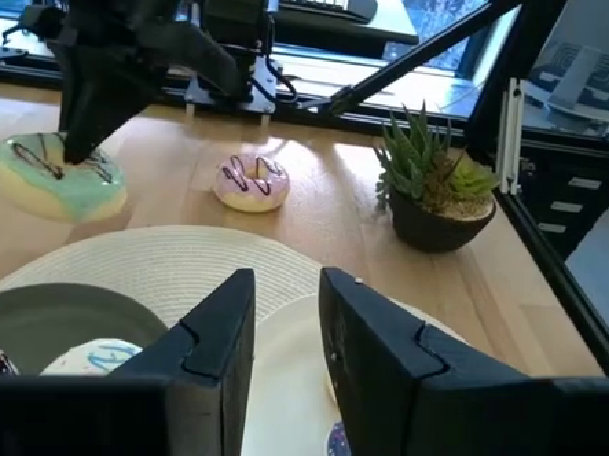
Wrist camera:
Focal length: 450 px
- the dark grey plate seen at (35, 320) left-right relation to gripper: Left
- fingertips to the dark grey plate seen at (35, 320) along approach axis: 18.2 centimeters
